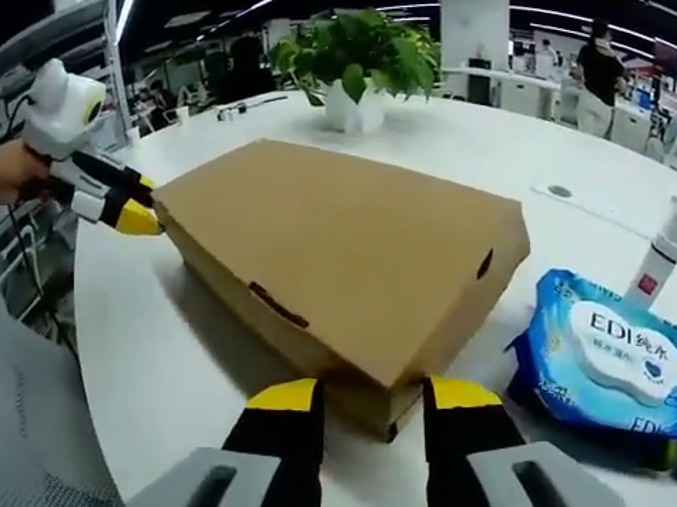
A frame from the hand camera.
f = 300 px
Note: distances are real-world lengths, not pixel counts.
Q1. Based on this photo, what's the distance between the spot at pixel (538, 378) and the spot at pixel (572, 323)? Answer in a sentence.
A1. That's roughly 5.3 centimetres.

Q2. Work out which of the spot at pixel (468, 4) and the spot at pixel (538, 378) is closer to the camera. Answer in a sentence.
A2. The spot at pixel (538, 378) is closest.

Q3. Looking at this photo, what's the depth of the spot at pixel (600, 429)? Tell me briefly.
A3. 9.3 centimetres.

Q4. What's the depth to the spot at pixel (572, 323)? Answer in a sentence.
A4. It's roughly 14.6 centimetres from the lens.

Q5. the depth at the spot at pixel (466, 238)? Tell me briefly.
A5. 14.3 centimetres from the camera.

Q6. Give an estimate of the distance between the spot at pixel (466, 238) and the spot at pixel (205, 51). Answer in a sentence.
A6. They're about 692.2 centimetres apart.

